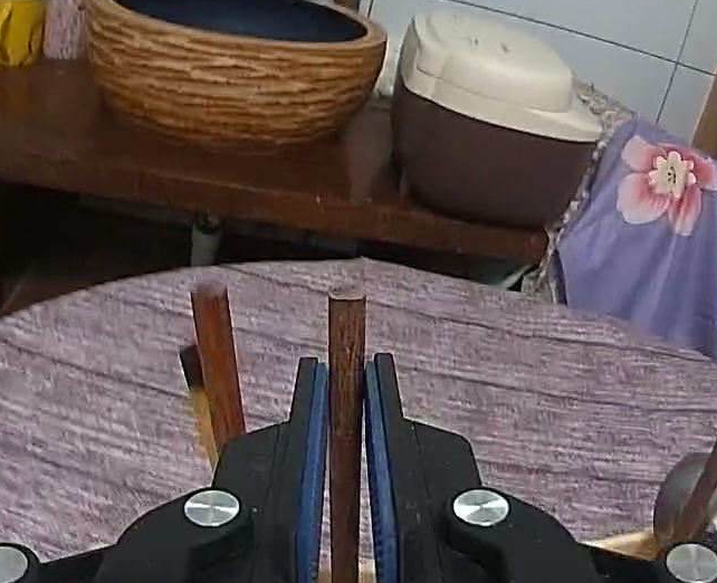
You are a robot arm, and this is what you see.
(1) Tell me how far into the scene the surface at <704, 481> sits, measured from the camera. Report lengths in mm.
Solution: 169 millimeters
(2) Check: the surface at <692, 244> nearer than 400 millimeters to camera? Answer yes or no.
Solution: no
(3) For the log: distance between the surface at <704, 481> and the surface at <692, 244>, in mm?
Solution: 669 millimeters
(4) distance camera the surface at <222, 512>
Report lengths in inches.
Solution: 3.2 inches
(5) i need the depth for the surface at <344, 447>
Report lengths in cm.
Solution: 11.9 centimeters
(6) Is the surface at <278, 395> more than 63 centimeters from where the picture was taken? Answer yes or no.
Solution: no
